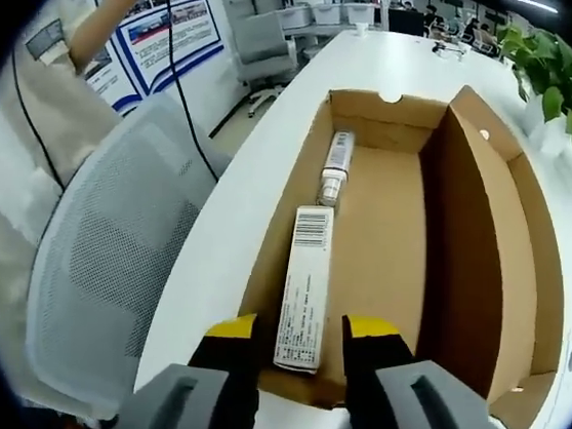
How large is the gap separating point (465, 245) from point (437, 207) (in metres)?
0.080

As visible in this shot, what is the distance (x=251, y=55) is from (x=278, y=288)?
7.248 ft

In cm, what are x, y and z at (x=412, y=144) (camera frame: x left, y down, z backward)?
(-16.8, -9.7, -24.3)

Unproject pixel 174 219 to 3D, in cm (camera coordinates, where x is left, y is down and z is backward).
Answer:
(16.1, 0.5, -28.3)

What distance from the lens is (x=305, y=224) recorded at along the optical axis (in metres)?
0.164

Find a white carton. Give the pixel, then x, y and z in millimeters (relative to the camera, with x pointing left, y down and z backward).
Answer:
(305, 287), at (-12, 47, -132)

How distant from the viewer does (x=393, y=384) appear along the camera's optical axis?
45 millimetres

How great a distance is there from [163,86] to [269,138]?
1.471m

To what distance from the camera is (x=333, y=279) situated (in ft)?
0.625

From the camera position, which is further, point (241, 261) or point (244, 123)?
point (244, 123)

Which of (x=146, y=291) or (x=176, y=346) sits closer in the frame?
(x=176, y=346)

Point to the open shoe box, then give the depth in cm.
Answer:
(382,226), 20.9 cm

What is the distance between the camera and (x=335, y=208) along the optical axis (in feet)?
0.732

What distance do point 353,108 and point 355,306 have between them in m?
0.224

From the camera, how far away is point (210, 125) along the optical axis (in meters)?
1.790

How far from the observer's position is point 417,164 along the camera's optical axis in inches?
9.57

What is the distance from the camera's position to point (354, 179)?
0.824 feet

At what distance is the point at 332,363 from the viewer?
0.482 ft

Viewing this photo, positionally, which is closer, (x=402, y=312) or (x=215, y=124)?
(x=402, y=312)
